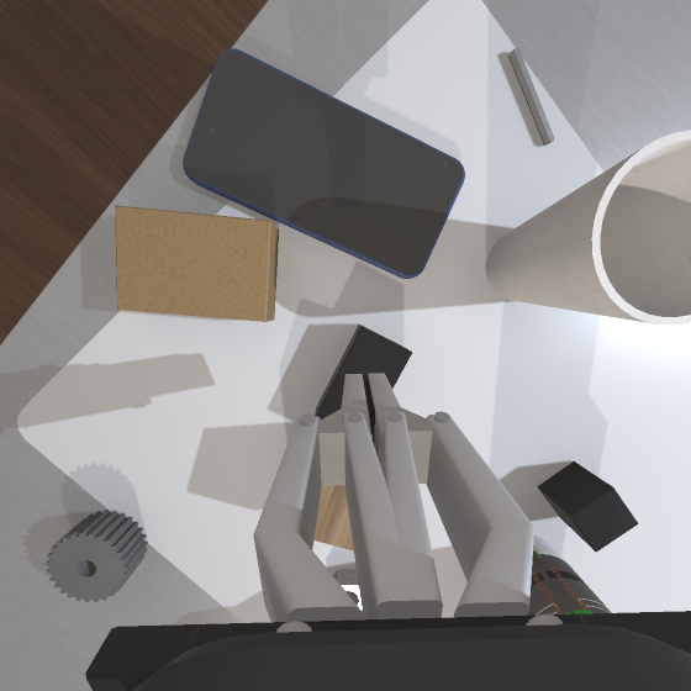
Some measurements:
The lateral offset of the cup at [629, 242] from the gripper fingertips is 13 centimeters right.
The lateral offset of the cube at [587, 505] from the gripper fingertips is 15 centimeters right.
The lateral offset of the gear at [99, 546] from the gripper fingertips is 17 centimeters left.
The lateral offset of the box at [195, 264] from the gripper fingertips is 9 centimeters left.
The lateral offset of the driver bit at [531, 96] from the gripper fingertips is 11 centimeters right.
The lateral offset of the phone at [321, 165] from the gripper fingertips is 2 centimeters left.
